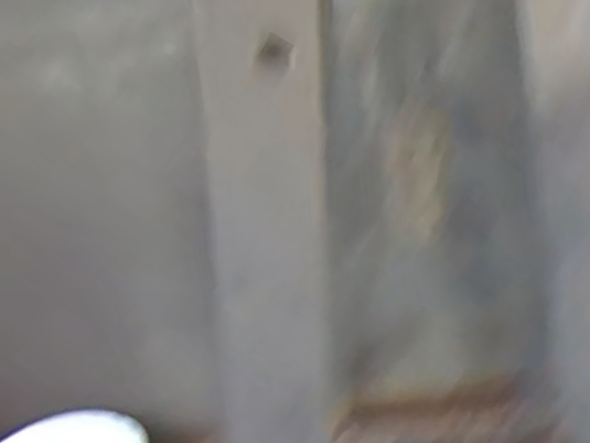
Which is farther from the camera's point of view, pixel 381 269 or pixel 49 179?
pixel 49 179

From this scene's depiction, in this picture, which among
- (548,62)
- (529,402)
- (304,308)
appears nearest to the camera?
(548,62)

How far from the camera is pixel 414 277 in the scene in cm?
98.2

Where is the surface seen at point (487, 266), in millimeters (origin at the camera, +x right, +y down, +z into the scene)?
(229, 53, 1010)

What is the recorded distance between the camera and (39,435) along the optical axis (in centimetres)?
100.9

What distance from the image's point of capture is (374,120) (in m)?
0.887

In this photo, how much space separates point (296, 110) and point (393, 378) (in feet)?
2.101

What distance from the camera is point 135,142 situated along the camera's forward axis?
3.264 ft

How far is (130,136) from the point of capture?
0.978 metres

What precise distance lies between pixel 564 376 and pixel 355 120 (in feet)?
1.336

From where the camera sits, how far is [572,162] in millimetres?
474

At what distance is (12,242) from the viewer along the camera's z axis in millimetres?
1199

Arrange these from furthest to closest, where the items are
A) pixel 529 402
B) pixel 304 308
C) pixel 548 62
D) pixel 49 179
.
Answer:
pixel 49 179
pixel 529 402
pixel 304 308
pixel 548 62

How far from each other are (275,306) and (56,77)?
45.7cm

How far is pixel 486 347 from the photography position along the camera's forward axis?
1052 mm

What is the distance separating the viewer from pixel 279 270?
0.515 metres

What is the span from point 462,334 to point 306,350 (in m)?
0.543

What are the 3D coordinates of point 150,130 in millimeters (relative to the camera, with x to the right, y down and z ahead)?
(-158, -99, 974)

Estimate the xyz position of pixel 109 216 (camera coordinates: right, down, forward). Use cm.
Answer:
(-24.7, -0.5, 117.9)

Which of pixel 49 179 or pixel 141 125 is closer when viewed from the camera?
pixel 141 125

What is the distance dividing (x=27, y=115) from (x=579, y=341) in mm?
672

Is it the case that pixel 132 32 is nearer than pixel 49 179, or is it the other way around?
pixel 132 32

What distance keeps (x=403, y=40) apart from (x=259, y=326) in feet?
1.434
